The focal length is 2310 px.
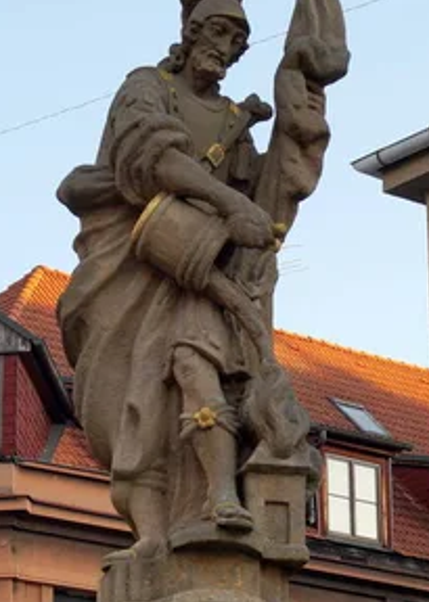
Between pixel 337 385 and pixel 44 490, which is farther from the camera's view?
pixel 337 385

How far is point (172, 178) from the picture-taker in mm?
8591

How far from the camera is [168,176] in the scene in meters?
8.60

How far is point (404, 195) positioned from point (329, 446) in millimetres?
10053

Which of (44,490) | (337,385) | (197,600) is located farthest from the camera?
(337,385)

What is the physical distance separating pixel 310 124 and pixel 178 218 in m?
0.77

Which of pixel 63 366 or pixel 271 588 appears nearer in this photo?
pixel 271 588

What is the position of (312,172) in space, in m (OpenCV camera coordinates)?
(0.38, -0.50, 9.02)

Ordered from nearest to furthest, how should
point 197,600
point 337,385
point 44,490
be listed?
point 197,600 → point 44,490 → point 337,385

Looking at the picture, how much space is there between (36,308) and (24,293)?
1.30ft

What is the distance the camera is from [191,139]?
8.90m

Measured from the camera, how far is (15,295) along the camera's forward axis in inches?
1373

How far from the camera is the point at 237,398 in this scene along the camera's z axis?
850cm

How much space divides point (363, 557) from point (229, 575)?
25233mm

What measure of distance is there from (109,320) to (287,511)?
3.35 feet

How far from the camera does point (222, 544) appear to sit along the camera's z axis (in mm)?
8123

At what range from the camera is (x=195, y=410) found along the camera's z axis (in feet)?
27.4

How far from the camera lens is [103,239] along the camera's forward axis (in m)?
8.86

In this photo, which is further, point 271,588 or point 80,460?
point 80,460

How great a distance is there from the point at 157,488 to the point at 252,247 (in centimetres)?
97

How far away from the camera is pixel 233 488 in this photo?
825cm

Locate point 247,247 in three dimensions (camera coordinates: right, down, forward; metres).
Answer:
(0.13, -0.20, 8.65)

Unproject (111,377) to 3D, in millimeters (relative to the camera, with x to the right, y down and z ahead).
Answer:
(-388, 289, 8736)
